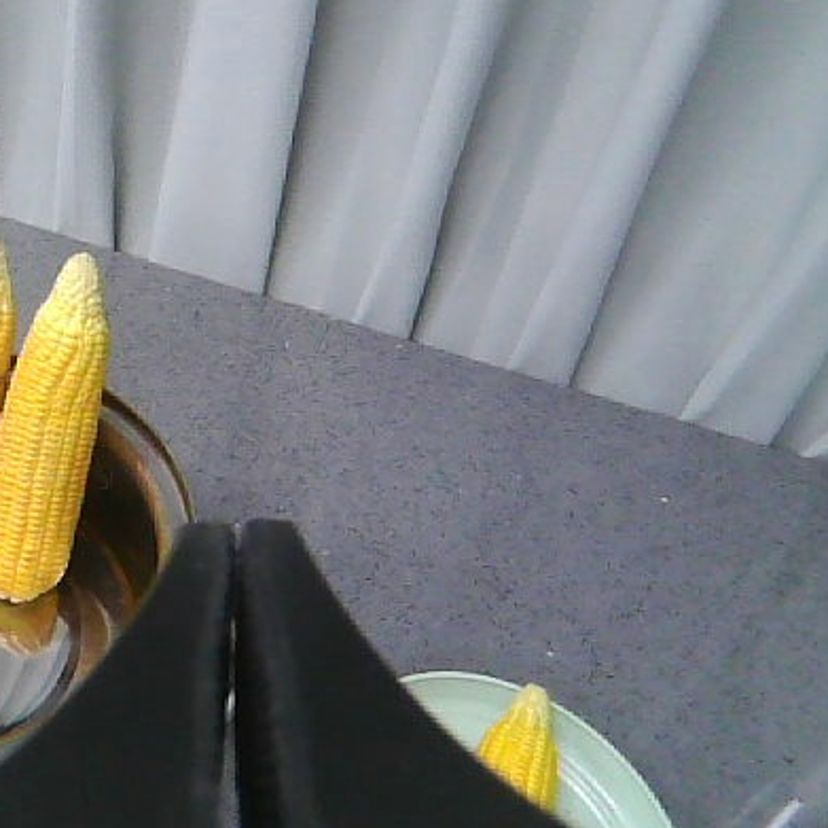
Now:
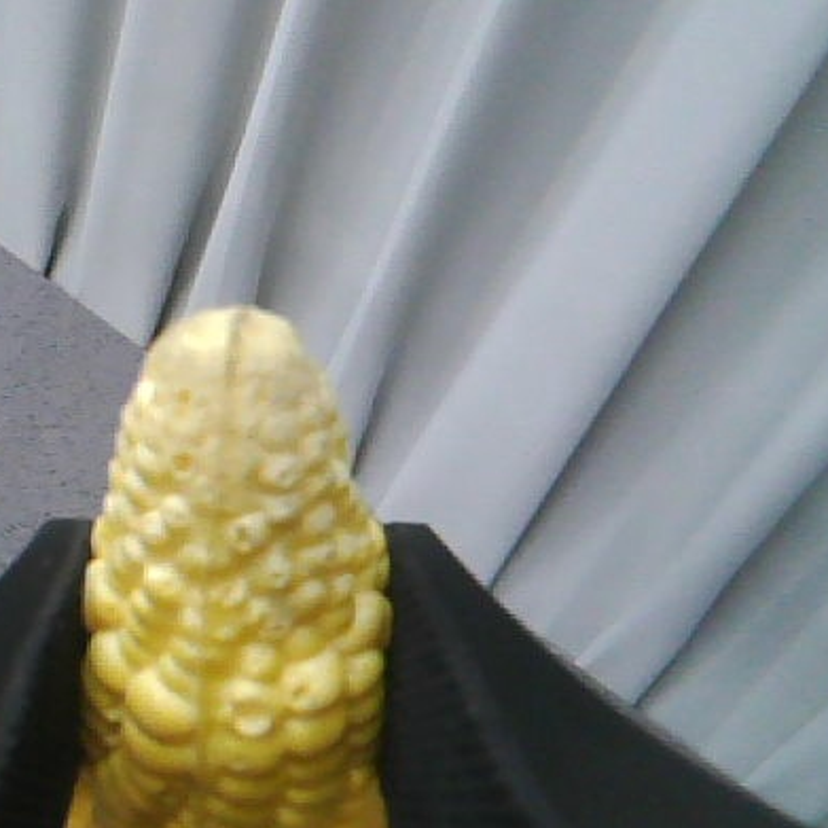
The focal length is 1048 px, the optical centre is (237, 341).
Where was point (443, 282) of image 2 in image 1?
[135, 8]
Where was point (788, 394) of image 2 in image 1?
[447, 9]
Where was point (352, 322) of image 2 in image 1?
[64, 73]
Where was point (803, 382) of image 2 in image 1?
out of view
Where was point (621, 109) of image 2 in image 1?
out of view
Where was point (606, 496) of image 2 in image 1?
[334, 164]
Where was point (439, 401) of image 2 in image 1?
[168, 127]
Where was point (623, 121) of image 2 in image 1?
out of view
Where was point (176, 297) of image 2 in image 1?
out of view
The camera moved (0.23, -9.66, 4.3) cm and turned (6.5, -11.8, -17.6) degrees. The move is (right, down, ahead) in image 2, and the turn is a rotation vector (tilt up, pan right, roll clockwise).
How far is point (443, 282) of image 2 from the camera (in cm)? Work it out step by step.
Same point in image 1: (135, 8)
Lens distortion: small
With the camera's turn undone = (135, 8) rotated by (-6.5, 11.8, 17.6) degrees = (434, 149)
Shift in y = 149 − 282 = -133 px
Pixels from centre = 149 − 341 = -192 px
Depth = (focal length × move down − pixels from centre × move ahead) ÷ shift = (1048 × (-9.66) − (-192) × 4.3) ÷ (-133) = (-10123.68 − (-825.6)) ÷ (-133) = -9298.08 ÷ (-133) = 69.9 cm
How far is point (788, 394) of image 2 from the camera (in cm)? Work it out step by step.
Same point in image 1: (447, 9)
Lens distortion: small
With the camera's turn undone = (447, 9) rotated by (-6.5, 11.8, 17.6) degrees = (752, 231)
Shift in y = 231 − 394 = -163 px
Pixels from centre = 231 − 341 = -110 px
Depth = (focal length × move down − pixels from centre × move ahead) ÷ shift = (1048 × (-9.66) − (-110) × 4.3) ÷ (-163) = (-10123.68 − (-473)) ÷ (-163) = -9650.68 ÷ (-163) = 59.2 cm
